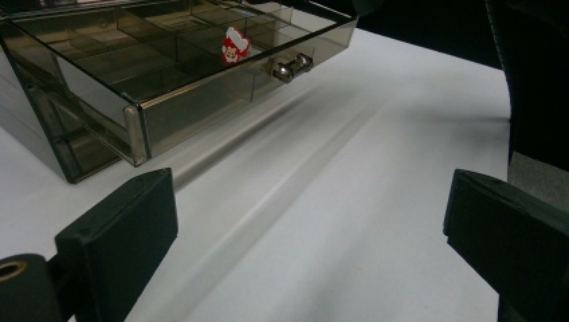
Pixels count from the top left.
depth of the spot at (27, 36): 14.1 centimeters
camera range to the spot at (526, 259): 6.7 centimeters
range the spot at (528, 169) to the spot at (133, 62): 167.8 centimeters
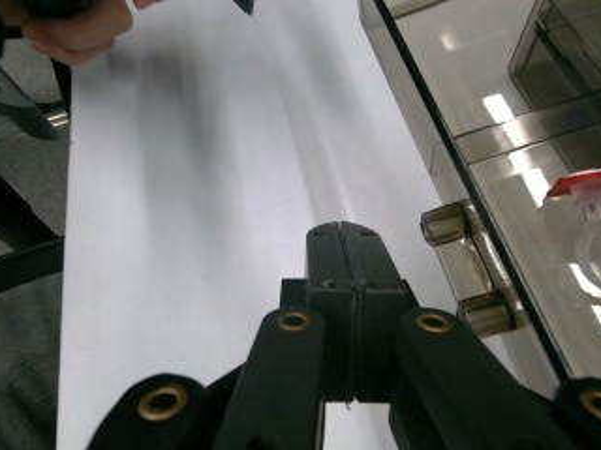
depth of the spot at (226, 143): 23.5 centimeters
camera range to the metal handle located at (462, 267): 10.2 centimeters
range the spot at (408, 330) to the metal handle located at (462, 267): 4.4 centimeters
